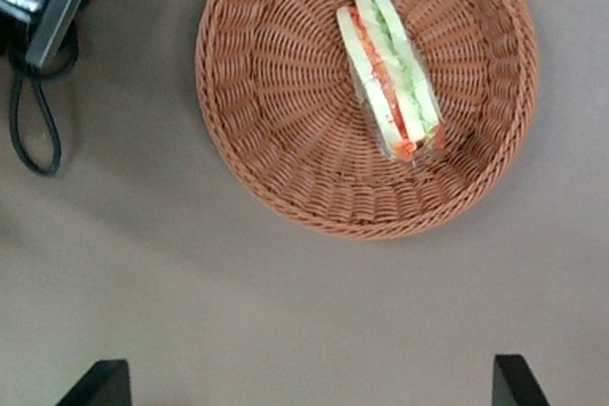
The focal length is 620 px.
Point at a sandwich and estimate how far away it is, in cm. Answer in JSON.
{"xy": [388, 72], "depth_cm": 49.0}
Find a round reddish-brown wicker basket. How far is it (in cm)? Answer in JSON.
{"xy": [282, 112], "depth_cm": 58.4}
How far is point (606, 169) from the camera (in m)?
0.60
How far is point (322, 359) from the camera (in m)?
0.67
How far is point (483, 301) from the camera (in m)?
0.64
